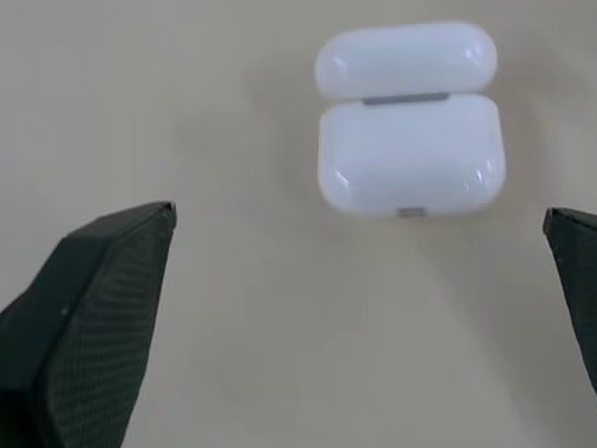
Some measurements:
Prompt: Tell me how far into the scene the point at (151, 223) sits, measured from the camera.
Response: Approx. 90 mm.

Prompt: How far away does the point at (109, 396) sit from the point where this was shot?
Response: Approx. 74 mm.

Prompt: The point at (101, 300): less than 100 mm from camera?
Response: Yes.

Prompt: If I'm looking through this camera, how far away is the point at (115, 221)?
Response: Approx. 87 mm.

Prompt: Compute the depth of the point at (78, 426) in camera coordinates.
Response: Approx. 66 mm.

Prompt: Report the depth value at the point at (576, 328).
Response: Approx. 94 mm.

